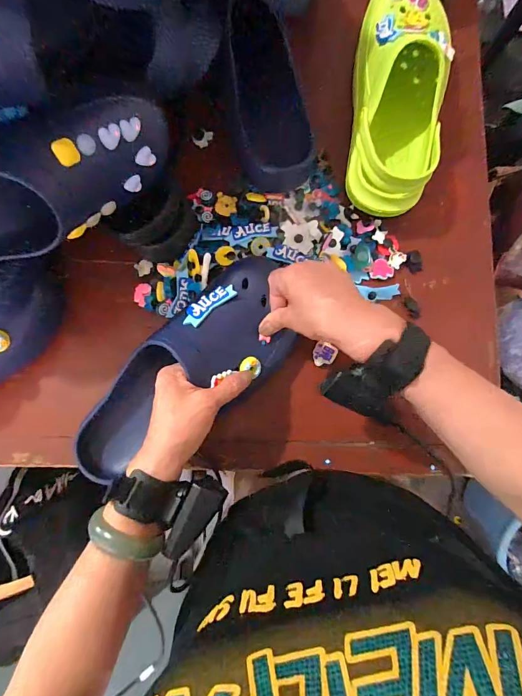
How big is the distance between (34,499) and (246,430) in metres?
0.52

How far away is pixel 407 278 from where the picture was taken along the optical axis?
1.412 feet

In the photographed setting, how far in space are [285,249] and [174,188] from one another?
0.14 metres

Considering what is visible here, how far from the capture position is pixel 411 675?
162 millimetres

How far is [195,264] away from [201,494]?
0.814 feet

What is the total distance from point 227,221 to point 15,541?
69.0 centimetres

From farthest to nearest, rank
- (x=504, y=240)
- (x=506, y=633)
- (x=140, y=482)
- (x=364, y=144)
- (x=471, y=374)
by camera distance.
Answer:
(x=504, y=240), (x=364, y=144), (x=140, y=482), (x=471, y=374), (x=506, y=633)

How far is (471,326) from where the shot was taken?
42.4 centimetres

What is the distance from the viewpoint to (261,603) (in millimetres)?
221

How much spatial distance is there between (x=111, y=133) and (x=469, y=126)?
1.442 feet

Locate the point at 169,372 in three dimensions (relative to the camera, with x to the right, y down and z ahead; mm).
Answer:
(-85, 22, 334)

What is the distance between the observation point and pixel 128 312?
17.62 inches

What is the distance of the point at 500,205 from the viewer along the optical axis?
793 mm

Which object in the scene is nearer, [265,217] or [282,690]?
[282,690]

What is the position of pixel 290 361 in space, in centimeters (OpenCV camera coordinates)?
(3.6, 1.5, 42.9)

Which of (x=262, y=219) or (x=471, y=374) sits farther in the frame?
(x=262, y=219)

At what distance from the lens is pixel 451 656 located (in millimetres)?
162

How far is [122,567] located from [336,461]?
23.3cm

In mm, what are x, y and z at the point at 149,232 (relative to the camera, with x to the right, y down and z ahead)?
(-122, -127, 389)

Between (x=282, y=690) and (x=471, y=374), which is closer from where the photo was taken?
(x=282, y=690)

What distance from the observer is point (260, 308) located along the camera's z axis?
38.2 centimetres

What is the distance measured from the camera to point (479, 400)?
0.841 feet

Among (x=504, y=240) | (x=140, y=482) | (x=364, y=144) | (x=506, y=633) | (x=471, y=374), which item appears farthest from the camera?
(x=504, y=240)
